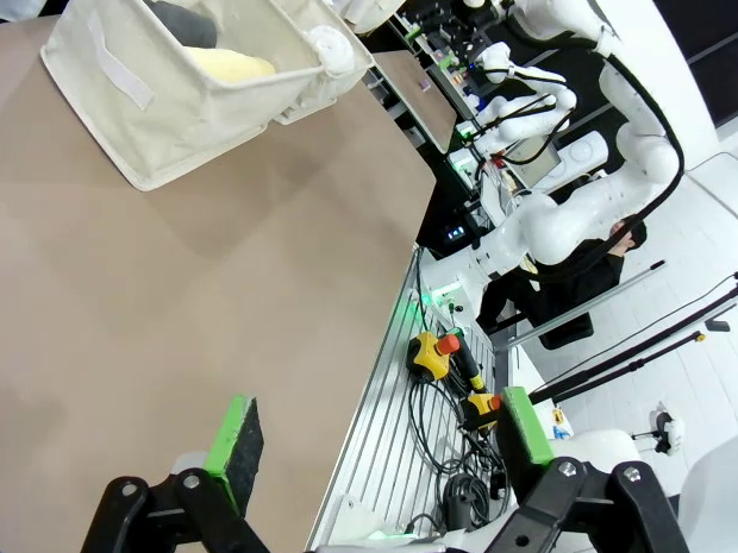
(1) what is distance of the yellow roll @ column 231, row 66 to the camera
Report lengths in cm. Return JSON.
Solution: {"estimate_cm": 44.5}
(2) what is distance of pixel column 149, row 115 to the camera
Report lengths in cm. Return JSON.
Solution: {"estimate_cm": 32.5}
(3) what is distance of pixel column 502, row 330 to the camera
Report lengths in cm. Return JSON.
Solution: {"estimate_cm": 299.5}
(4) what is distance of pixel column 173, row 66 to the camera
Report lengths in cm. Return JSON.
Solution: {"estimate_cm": 29.7}
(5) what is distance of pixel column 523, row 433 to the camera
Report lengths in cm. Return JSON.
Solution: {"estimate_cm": 11.0}
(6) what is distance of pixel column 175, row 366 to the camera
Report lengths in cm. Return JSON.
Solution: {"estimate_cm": 31.8}
